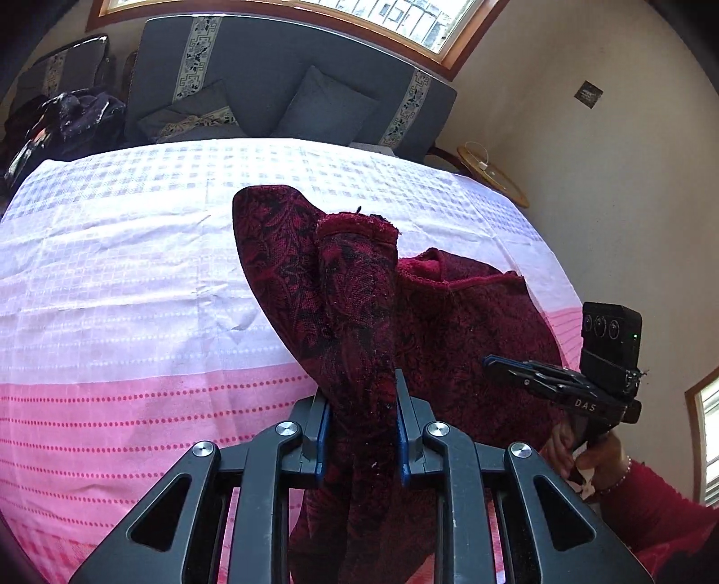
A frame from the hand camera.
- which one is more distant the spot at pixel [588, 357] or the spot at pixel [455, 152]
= spot at pixel [455, 152]
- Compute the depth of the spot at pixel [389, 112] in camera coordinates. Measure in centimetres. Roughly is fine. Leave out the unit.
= 111
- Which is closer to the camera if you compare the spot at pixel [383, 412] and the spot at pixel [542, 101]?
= spot at pixel [383, 412]
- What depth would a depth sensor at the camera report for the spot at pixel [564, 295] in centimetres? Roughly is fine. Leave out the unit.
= 65
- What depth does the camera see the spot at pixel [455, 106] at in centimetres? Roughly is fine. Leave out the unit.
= 136
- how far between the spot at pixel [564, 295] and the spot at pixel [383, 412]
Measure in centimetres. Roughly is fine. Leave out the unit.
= 81
